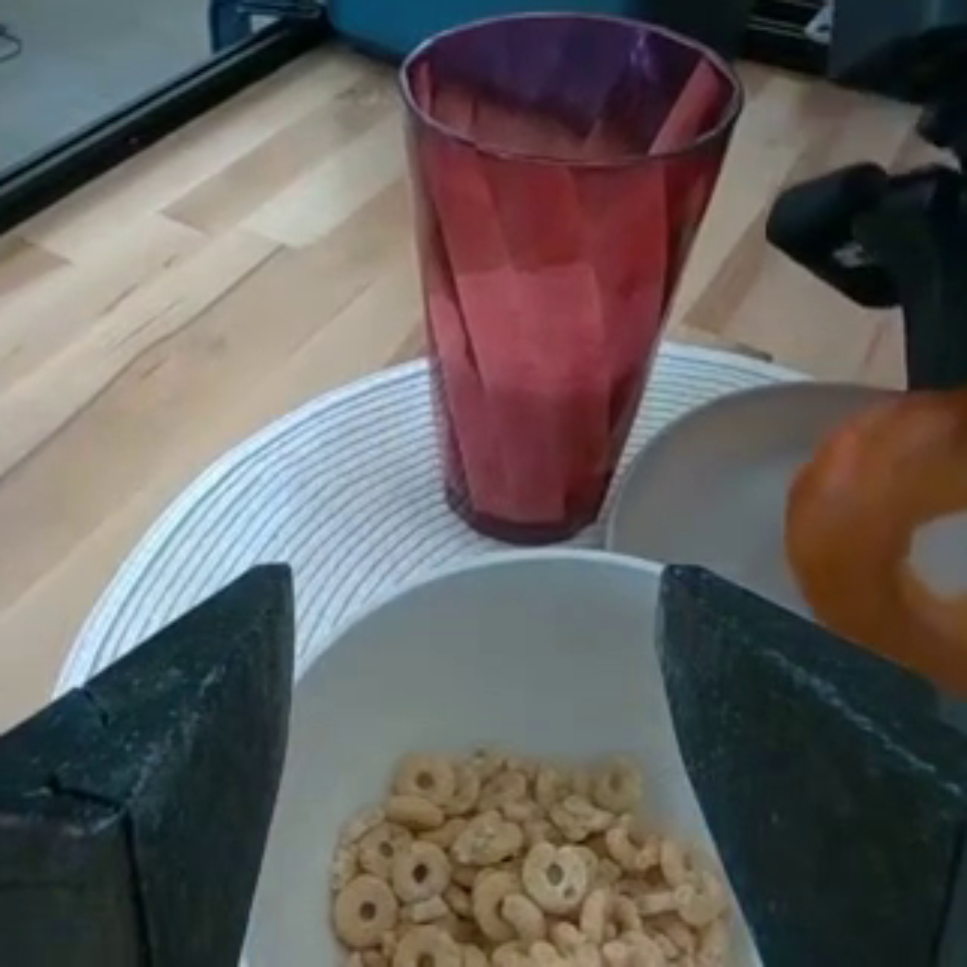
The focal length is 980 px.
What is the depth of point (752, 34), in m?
0.621
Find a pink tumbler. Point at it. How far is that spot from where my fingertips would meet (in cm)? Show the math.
Where the fingertips would meet: pixel (480, 606), depth ≈ 11.0 cm
Pink tumbler: pixel (572, 106), depth ≈ 29.8 cm
Forward = object depth - fingertip depth = 29.8 - 11.0 = 18.8 cm
Right of the fingertips ≈ 4.6 cm
Down from the fingertips ≈ -12.0 cm
Distance = √(forward² + right² + down²) = √(18.8² + 4.6² + (-12.0)²) = 22.8 cm
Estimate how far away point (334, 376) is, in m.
0.416
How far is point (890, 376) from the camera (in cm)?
41.1
